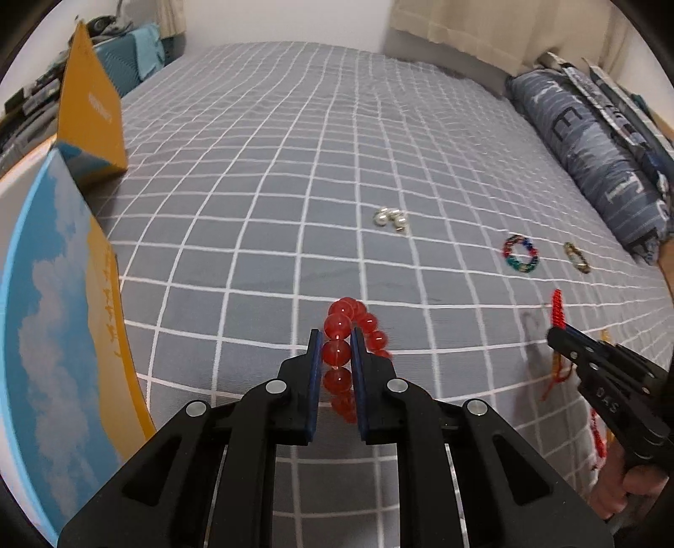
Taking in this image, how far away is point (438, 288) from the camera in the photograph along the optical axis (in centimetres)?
20.4

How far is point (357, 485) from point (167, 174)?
0.35 m

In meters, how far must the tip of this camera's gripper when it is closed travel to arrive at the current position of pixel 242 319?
0.07

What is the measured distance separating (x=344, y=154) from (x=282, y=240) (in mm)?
174

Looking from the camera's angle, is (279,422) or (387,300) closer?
(279,422)

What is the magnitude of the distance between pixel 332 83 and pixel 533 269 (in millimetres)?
629

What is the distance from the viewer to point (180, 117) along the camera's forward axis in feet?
1.18

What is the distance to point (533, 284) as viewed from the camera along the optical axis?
225mm

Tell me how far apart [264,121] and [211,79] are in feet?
1.32

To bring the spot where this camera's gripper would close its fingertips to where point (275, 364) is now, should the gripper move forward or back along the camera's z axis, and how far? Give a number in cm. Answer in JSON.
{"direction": "forward", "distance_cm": 2.3}

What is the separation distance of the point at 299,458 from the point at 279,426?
0.09 meters

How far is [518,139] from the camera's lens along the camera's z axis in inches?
23.06

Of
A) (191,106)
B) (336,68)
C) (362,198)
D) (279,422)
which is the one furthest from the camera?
(336,68)

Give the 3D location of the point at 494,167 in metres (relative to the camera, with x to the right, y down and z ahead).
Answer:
(0.308, -0.213, 0.401)

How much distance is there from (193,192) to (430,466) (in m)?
0.28

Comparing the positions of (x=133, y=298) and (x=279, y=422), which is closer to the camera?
(x=279, y=422)

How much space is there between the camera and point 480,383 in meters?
0.16

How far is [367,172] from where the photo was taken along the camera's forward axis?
0.957 ft

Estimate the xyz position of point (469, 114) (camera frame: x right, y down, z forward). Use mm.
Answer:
(409, -495, 594)

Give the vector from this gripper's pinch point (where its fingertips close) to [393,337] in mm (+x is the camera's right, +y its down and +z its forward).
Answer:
(41, 7, 45)

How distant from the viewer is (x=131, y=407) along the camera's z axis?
0.334 ft

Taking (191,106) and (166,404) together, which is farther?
(191,106)

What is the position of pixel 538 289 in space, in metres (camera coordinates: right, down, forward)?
(0.225, 0.014, 0.222)

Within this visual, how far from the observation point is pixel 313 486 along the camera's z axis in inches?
4.47

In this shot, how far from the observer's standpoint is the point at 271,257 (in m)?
0.20

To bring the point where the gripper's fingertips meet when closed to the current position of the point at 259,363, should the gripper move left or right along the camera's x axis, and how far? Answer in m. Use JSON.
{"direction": "left", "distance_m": 0.047}

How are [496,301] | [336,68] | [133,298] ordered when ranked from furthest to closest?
1. [336,68]
2. [496,301]
3. [133,298]
